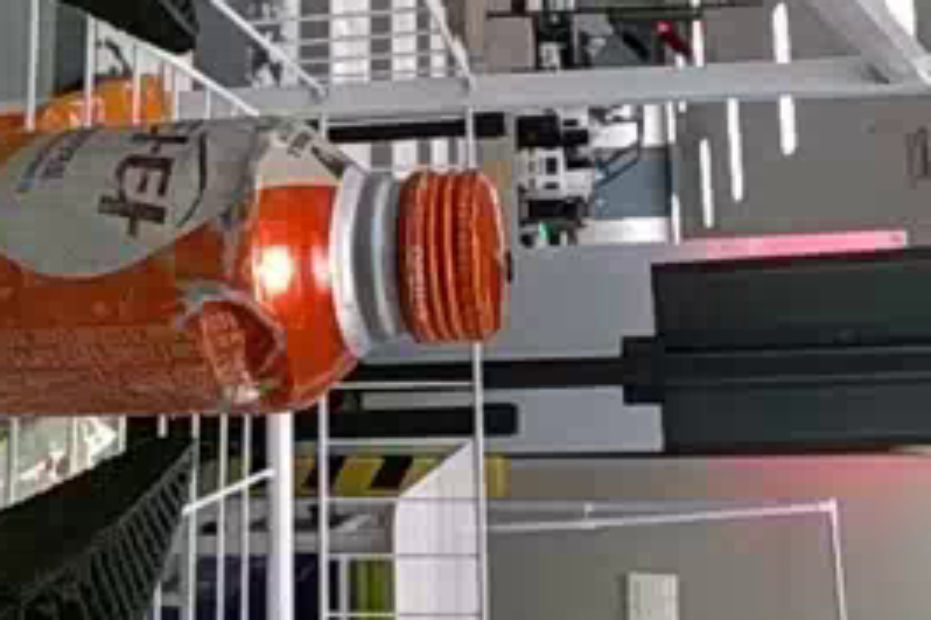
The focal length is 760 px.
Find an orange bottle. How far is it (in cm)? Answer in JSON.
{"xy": [166, 271], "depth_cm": 13.7}
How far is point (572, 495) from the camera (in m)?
1.935
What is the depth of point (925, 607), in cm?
178.9
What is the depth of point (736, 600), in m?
1.841
